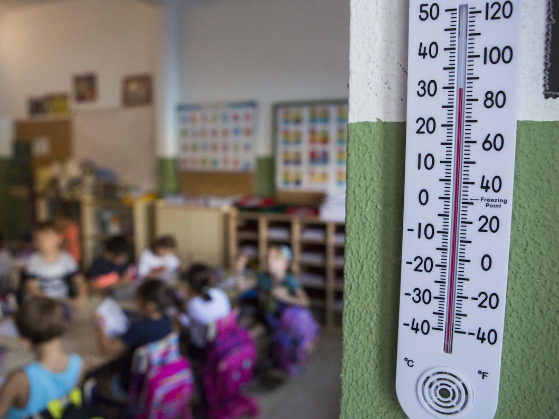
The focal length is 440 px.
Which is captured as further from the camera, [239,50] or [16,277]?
[239,50]

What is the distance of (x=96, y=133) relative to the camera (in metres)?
6.04

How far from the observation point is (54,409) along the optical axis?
62.6 inches

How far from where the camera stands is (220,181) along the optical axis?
5.25 meters

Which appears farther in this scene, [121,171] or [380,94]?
[121,171]

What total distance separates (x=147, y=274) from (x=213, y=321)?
1.16m

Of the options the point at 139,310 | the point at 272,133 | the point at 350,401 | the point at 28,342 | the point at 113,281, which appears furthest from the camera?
the point at 272,133

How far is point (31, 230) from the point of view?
6651 millimetres

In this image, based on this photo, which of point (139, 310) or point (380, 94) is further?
point (139, 310)

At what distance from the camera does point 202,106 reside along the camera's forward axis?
5278 mm

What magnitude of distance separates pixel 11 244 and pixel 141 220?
7.57 ft

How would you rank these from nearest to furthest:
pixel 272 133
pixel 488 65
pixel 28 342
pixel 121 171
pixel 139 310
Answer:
pixel 488 65 → pixel 28 342 → pixel 139 310 → pixel 272 133 → pixel 121 171

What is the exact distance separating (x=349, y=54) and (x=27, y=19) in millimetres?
7408

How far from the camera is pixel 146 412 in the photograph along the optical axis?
215 centimetres

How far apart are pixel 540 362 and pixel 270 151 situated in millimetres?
4384

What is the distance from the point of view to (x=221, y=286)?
338 cm

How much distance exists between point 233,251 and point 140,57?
281cm

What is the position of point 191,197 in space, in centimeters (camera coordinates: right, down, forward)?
(-102, -14, 515)

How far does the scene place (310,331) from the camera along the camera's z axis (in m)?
3.18

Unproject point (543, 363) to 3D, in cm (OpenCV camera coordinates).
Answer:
(43, 25, 72)

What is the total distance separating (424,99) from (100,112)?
6.01 meters

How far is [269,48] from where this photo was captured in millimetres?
4872

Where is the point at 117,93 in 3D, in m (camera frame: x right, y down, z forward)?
(-2.13, -1.52, 5.84)
